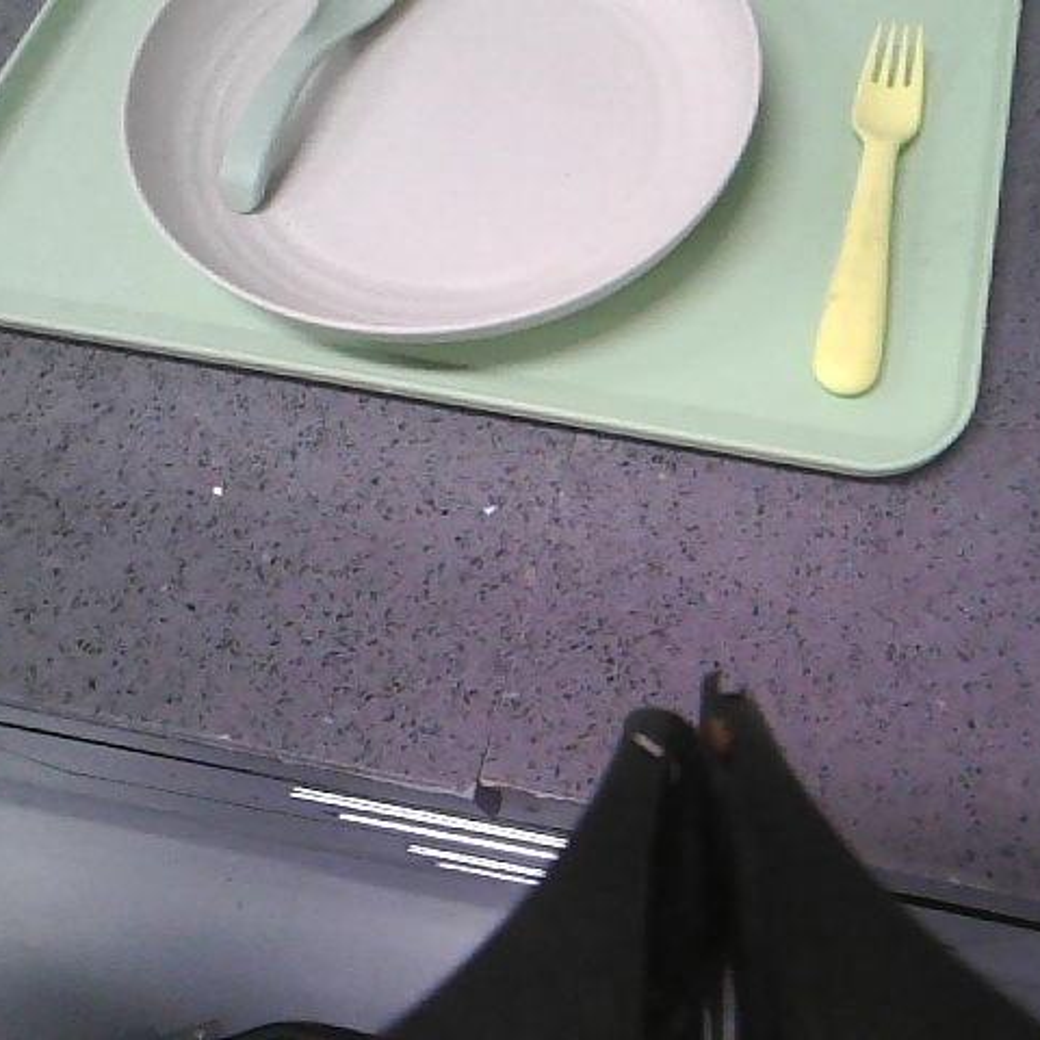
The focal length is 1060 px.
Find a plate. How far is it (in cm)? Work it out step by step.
Position in the image: (505, 157)
Edges: (131, 171), (733, 171)
Size in the image = 733 - 131 = 602 px
Actual size: about 20.4 cm
Depth = focal length * actual size / size in the image = 1060 * 20.4 / 602 = 35.9 cm
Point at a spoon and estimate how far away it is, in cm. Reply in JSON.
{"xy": [256, 141], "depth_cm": 38.3}
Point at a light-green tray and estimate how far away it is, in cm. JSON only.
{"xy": [690, 358], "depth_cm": 36.1}
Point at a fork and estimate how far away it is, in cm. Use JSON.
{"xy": [887, 113], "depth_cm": 39.8}
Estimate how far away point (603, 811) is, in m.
0.09
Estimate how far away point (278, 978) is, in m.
1.10
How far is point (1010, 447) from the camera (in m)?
0.34
